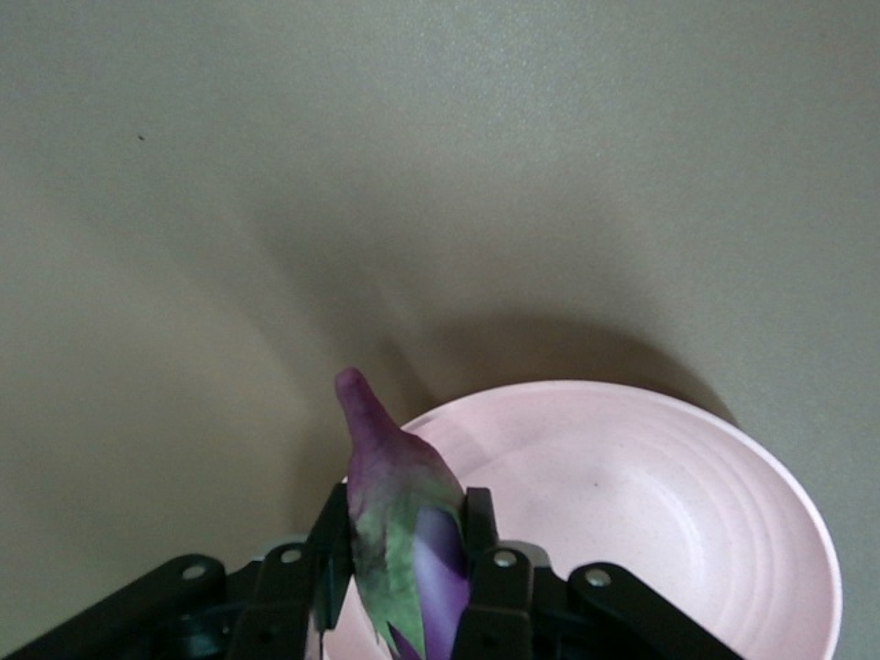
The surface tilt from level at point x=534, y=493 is 1 deg.
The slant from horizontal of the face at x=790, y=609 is 27 deg.
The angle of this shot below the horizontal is 73 deg.
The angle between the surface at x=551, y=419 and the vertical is 65 deg.
